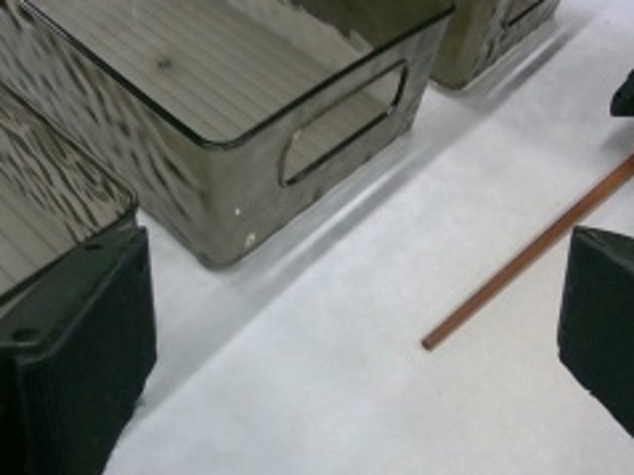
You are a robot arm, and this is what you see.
Question: For this image, determine the depth of the surface at (484, 319).
[A] 16.1 centimeters [B] 25.3 centimeters
Answer: B

Question: depth from camera for the surface at (367, 436)
[A] 21.5 centimeters [B] 41.4 centimeters [C] 153.1 centimeters [D] 79.6 centimeters
Answer: A

Question: Is the surface at (293, 402) or is the surface at (64, 452) the farther one from the camera?
[A] the surface at (64, 452) [B] the surface at (293, 402)
Answer: B

Question: What distance separates the surface at (25, 131) from the camera?
[A] 14.8 centimeters [B] 29.0 centimeters [C] 20.7 centimeters [D] 40.6 centimeters
Answer: C

Question: distance the surface at (484, 319) and the surface at (293, 402)
[A] 9.2 centimeters [B] 14.8 centimeters [C] 5.8 centimeters
Answer: A

Question: What's the camera depth reading for the surface at (115, 463)?
[A] 12.8 centimeters [B] 30.6 centimeters [C] 19.8 centimeters
Answer: C

Question: What's the camera depth reading for the surface at (470, 333)?
[A] 24.8 centimeters [B] 13.7 centimeters
Answer: A

Question: How much is the distance from the surface at (25, 131) to the surface at (64, 452)?
[A] 17.1 centimeters [B] 84.1 centimeters [C] 29.1 centimeters [D] 49.5 centimeters
Answer: A

